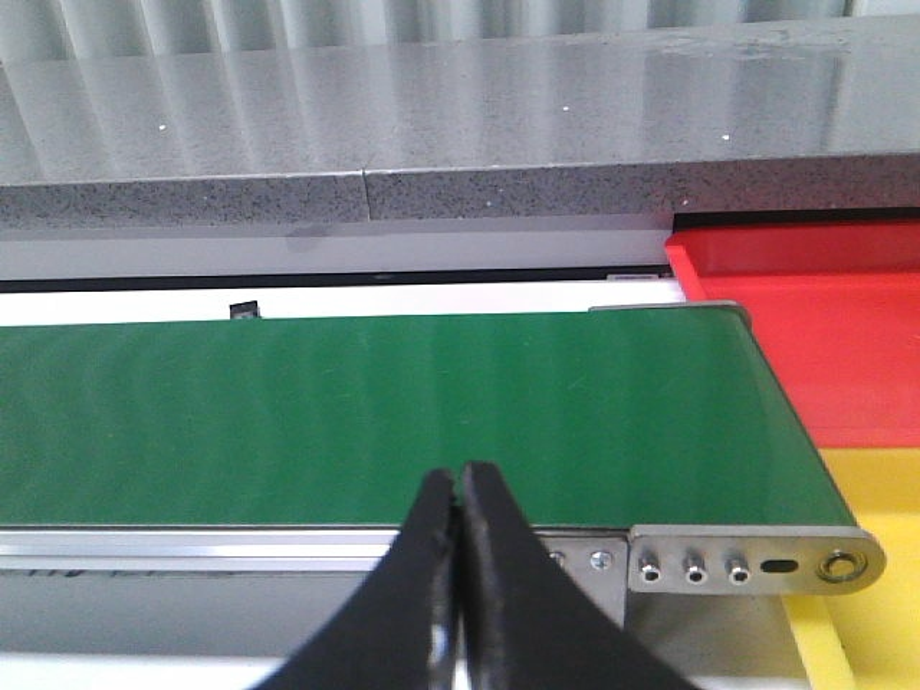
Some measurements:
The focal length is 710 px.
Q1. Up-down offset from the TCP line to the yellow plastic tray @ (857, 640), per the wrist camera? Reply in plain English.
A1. Roughly 13.3 centimeters down.

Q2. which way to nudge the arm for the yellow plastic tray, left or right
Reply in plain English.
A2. I'm going with right.

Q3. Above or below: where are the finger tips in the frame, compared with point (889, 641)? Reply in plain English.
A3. The finger tips appear above point (889, 641) in the frame.

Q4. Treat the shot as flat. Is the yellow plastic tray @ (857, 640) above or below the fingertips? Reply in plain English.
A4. The yellow plastic tray @ (857, 640) appears below the fingertips in the shot.

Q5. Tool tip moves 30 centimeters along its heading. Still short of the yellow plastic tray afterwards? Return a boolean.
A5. false

